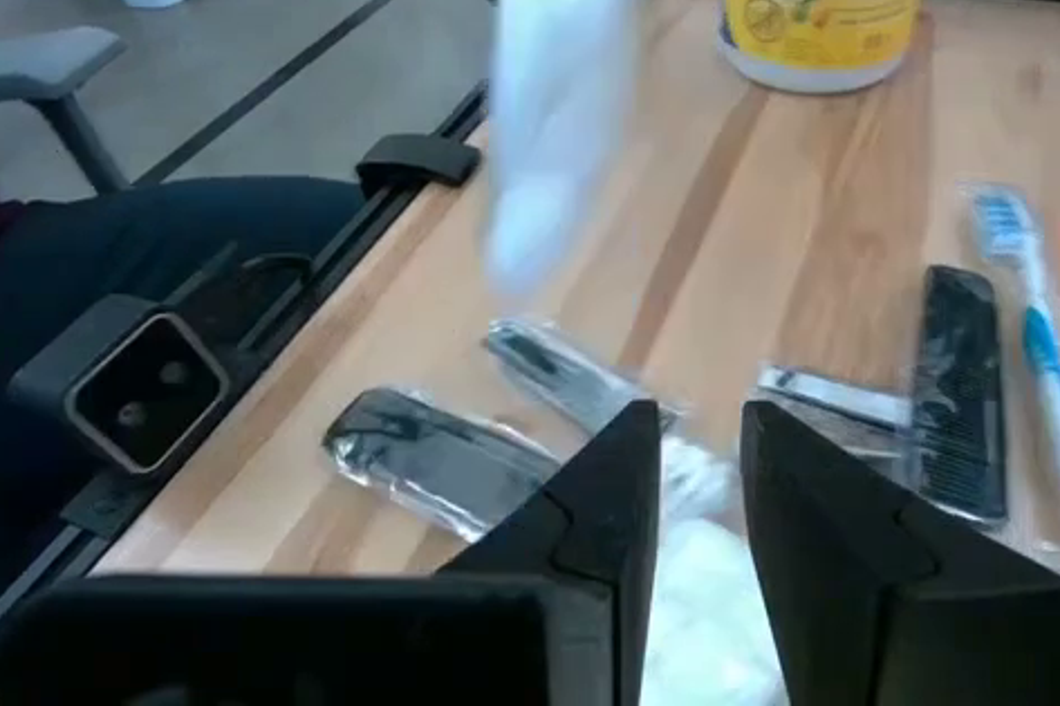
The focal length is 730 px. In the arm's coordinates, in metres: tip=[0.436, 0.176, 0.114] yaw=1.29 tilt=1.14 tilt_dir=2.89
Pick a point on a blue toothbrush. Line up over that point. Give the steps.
Blue toothbrush: at (1007, 231)
Going straight down, the gripper lands at: (704, 664)
Offset right in the image ≈ 0.133 m
Offset up in the image ≈ 0.163 m
Image right, in the arm's axes = (cos(yaw), sin(yaw)) = (cos(1.29), sin(1.29)) = (0.277, 0.961)
Image up, in the arm's axes = (-sin(yaw), cos(yaw)) = (-0.961, 0.277)
Move = offset right × image right + offset up × image up = 0.133 × (0.277, 0.961) + 0.163 × (-0.961, 0.277) = (-0.120, 0.173) m
New position = tip + move = (0.436, 0.176) + (-0.120, 0.173) = (0.316, 0.349) m
Length of the move = √((-0.120)² + 0.173²) = 0.211 m
Lined up before the move (within 0.02 m)? 0.211 ≥ 0.02, so no
